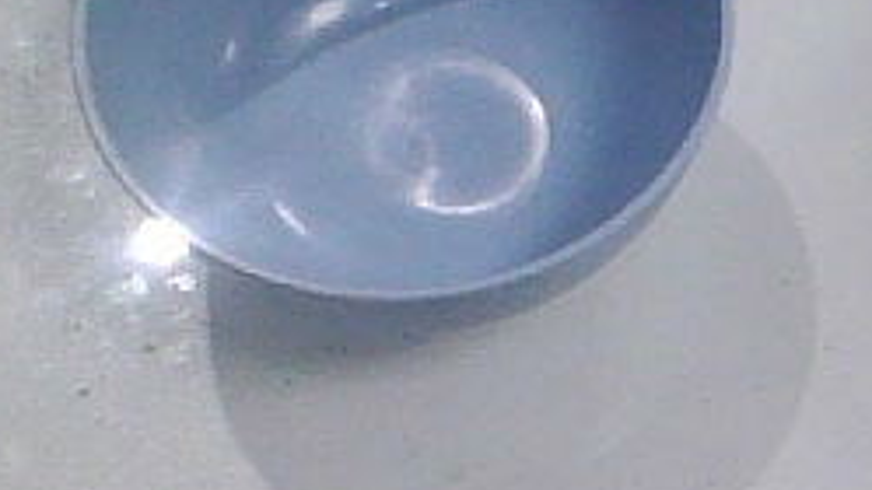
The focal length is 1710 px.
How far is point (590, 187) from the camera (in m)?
0.386
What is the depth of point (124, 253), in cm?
39.1
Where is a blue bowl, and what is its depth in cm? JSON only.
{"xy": [404, 22], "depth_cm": 41.3}
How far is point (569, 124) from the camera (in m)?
0.403
